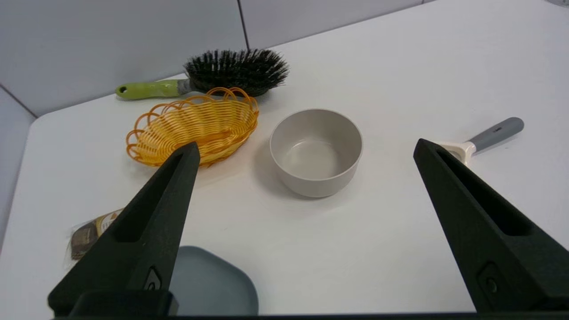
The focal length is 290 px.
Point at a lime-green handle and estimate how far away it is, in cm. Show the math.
Location: (137, 90)
Opposite edges: (115, 92), (177, 87)
Size in pixels = √((177 − 115)² + (92 − 87)²) = 62 px
True size ≈ 11.1 cm
Depth = focal length × true size / size in pixels = 290 × 11.1 / 62 = 51.9 cm
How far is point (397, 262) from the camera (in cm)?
31.2
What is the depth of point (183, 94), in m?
0.487
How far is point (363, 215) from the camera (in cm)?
34.7
